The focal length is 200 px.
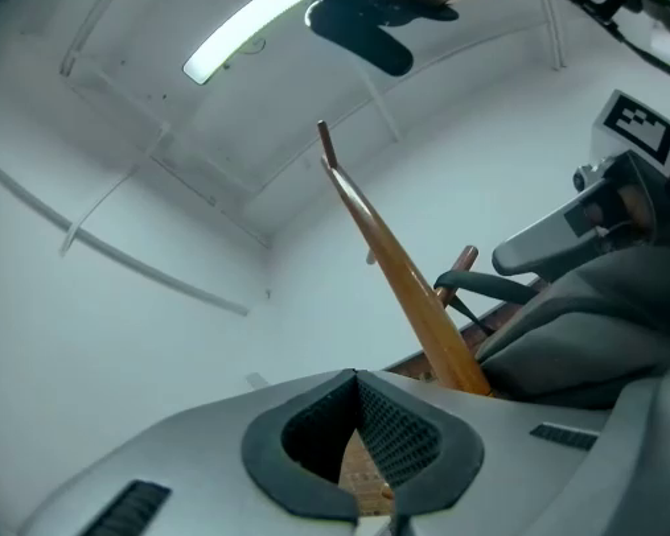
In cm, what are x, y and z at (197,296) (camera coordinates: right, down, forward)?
(-91.9, 18.3, 120.3)

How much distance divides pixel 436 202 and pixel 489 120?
0.831m

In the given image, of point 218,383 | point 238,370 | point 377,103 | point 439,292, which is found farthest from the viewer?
point 377,103

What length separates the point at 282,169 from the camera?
1712mm

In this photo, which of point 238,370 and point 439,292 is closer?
point 439,292

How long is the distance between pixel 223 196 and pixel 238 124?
653mm

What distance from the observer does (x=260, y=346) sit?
137.1 cm

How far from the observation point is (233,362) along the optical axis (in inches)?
44.65

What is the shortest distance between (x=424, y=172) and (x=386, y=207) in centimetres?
35.6

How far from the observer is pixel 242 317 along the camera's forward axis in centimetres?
141.4

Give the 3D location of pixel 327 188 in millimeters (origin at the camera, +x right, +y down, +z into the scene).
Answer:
(-78, -721, 1736)

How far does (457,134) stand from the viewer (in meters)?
1.105

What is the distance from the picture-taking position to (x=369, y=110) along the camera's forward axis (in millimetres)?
1470

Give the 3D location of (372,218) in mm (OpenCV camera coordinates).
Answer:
(43, -58, 227)

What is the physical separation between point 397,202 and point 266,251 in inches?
52.93

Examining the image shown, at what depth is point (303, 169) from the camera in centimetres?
176.5

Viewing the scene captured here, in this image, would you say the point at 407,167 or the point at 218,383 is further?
the point at 407,167

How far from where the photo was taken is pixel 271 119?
1492mm

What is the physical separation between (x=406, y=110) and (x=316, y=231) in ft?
4.692

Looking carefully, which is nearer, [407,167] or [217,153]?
[407,167]

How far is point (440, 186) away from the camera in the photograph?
1.055 m

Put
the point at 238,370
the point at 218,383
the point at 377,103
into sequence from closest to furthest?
the point at 218,383, the point at 238,370, the point at 377,103

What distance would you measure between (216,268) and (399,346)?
1.408m
